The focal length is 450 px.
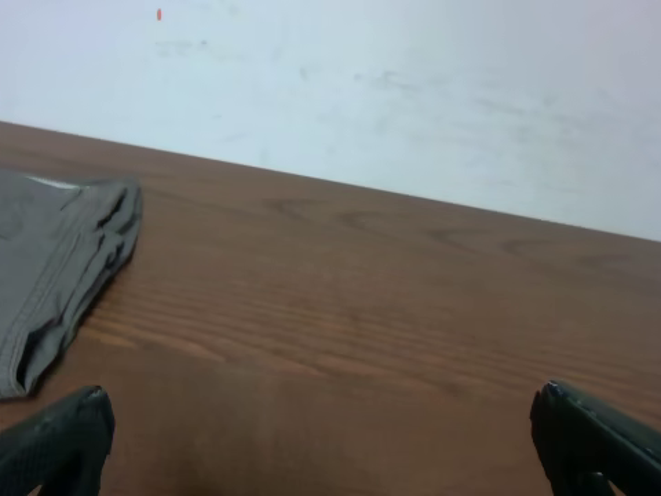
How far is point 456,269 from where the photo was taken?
1.572ft

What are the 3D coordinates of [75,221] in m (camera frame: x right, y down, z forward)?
(-0.218, -0.023, 0.377)

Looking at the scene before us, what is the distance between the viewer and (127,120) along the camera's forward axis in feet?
1.882

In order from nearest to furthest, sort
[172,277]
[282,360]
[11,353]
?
[11,353], [282,360], [172,277]

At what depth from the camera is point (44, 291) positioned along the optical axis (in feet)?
0.977

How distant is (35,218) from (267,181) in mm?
270

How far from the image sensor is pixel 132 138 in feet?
1.921

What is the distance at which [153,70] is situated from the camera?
1.780ft

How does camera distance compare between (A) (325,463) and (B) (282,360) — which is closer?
(A) (325,463)

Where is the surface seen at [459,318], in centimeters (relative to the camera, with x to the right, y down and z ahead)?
(11.6, 6.4, 40.6)

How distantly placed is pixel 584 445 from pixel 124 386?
273 mm

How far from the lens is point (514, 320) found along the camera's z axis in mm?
420

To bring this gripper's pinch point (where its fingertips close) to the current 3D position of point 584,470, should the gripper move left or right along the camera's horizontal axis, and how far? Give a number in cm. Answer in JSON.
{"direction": "right", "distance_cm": 4.9}

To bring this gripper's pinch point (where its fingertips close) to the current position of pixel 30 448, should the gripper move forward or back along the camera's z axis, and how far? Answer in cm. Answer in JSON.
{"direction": "back", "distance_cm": 2.7}

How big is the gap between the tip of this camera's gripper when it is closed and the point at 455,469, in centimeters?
22.4

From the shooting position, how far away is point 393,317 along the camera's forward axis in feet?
1.277

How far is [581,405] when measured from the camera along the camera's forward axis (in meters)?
0.080

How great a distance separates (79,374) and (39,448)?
0.800 ft

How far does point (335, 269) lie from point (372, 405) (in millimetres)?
158

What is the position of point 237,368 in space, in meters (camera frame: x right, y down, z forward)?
(-0.065, 0.084, 0.310)

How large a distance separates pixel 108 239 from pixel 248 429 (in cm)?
21.4

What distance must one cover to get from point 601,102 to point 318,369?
0.501 meters

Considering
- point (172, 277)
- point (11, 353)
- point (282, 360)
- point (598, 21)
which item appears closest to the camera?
point (11, 353)

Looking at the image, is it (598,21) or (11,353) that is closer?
(11,353)

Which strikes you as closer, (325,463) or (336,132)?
(325,463)

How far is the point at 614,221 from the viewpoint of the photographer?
2.131 feet

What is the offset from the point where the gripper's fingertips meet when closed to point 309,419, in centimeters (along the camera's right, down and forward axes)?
(-1.2, 7.6, 19.1)
